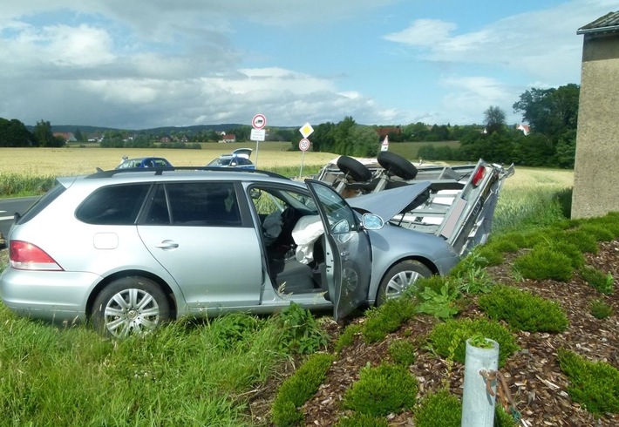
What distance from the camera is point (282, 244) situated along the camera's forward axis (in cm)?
670

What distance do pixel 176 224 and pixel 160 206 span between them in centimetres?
23

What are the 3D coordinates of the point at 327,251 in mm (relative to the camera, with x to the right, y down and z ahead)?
(162, 343, 5484)

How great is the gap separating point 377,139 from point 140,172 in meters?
64.1

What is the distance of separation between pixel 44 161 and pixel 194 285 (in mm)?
57471

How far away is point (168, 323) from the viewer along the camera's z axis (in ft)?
16.8

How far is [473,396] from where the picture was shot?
257cm

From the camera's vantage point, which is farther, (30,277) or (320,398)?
(30,277)

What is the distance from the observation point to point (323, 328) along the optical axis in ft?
17.7

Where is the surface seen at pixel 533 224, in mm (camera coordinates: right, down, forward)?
(4883, 237, 13195)

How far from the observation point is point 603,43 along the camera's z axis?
43.5 feet

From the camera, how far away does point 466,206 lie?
7.52 meters

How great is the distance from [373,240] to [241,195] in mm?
1408

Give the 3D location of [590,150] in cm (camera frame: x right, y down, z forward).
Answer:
(628, -141, 1354)

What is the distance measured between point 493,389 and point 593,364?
142 cm

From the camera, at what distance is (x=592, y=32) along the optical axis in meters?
13.2

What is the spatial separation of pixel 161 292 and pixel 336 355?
5.80ft

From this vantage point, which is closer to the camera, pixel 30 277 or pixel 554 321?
pixel 554 321

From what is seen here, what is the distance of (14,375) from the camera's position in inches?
156

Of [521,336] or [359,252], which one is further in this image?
[359,252]

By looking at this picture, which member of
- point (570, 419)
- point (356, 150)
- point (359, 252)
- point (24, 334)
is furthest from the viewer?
point (356, 150)

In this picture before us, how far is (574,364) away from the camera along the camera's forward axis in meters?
3.57

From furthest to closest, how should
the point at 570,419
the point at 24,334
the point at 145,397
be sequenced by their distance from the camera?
the point at 24,334 > the point at 145,397 > the point at 570,419
